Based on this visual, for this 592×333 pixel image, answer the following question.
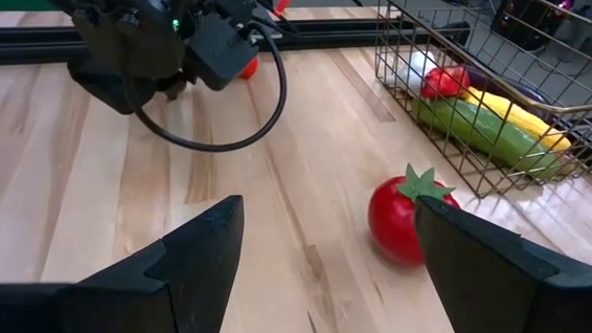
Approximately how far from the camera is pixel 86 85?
292 millimetres

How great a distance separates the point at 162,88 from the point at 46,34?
0.848 feet

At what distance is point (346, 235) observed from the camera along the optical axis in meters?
0.29

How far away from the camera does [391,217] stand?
240 millimetres

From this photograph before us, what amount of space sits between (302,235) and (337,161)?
0.10 meters

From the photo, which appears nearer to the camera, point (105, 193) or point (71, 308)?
point (71, 308)

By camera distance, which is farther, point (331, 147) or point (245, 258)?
point (331, 147)

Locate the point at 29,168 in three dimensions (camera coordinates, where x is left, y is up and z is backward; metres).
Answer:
(0.244, -0.001, -0.317)

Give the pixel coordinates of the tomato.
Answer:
[407, 219]

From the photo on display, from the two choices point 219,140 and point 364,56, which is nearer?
point 219,140

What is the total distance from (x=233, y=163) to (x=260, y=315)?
6.02 inches

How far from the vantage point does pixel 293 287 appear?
0.827ft

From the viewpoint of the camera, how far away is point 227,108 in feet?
1.33

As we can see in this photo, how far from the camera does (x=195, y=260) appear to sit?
0.07 meters

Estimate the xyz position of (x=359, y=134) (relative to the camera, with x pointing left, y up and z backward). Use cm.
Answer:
(-7.3, 3.7, -38.9)

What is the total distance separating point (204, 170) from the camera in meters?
0.33

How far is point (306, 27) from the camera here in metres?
0.55

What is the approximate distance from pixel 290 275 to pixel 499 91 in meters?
0.35
